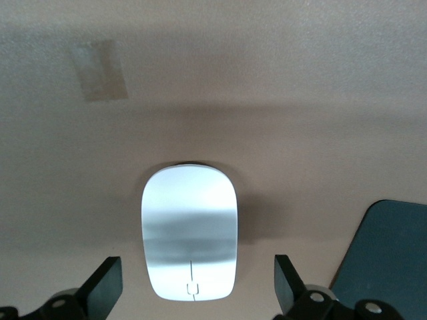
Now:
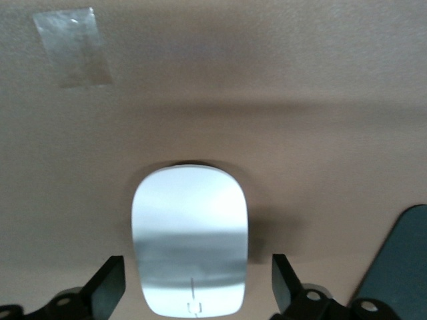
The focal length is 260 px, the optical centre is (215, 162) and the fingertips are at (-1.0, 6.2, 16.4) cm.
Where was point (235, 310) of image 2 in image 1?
[228, 293]
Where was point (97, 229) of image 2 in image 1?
[110, 219]
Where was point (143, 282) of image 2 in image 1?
[149, 264]
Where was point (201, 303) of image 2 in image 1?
[198, 284]
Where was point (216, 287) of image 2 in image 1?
[212, 265]
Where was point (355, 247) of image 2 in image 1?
[331, 236]
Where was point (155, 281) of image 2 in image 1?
[159, 262]
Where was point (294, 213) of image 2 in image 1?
[277, 206]
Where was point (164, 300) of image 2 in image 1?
[167, 281]
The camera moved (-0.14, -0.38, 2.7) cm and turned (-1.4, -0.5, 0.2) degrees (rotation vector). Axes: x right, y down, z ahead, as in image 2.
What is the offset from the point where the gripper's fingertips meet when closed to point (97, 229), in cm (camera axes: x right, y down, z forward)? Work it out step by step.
Match in image 1: (110, 219)
Lens distortion: small
With the camera's turn undone = (110, 219) rotated by (1.4, 0.5, -0.2) degrees = (113, 213)
Shift in x = 113 - 97 = 16 px
Pixels from centre = 113 - 215 = -102 px
Depth = (focal length × move right - pixels from centre × move ahead) / shift = (260 × (-0.14) - (-102) × 2.7) / 16 = (-36.4 - (-275.4)) / 16 = 239 / 16 = 14.9 cm
Right of the camera = (x - centre x) × depth / focal length = (97 - 215) × 14.9 / 260 = -6.8 cm
Down from the camera = (y - centre y) × depth / focal length = (229 - 162) × 14.9 / 260 = 3.8 cm
Offset = (right, down, depth) - fingertips = (-6.8, 3.8, 14.9) - (-1.0, 6.2, 16.4) = (-5.8, -2.4, -1.5) cm
Between the fingers? no
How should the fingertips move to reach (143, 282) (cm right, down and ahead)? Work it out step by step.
Match in image 1: (149, 264)
Lens distortion: small
With the camera's turn undone = (149, 264) rotated by (1.4, 0.5, -0.2) degrees = (152, 257)
Shift in y = 257 - 282 = -25 px
Pixels from centre = 257 - 162 = 95 px
Depth = (focal length × move down - pixels from centre × move ahead) / shift = (260 × (-0.38) - 95 × 2.7) / (-25) = (-98.8 - 256.5) / (-25) = -355.3 / (-25) = 14.2 cm
Right of the camera = (x - centre x) × depth / focal length = (143 - 215) × 14.2 / 260 = -3.9 cm
Down from the camera = (y - centre y) × depth / focal length = (282 - 162) × 14.2 / 260 = 6.6 cm
Offset = (right, down, depth) - fingertips = (-3.9, 6.6, 14.2) - (-1.0, 6.2, 16.4) = (-2.9, 0.4, -2.2) cm
Between the fingers? maybe
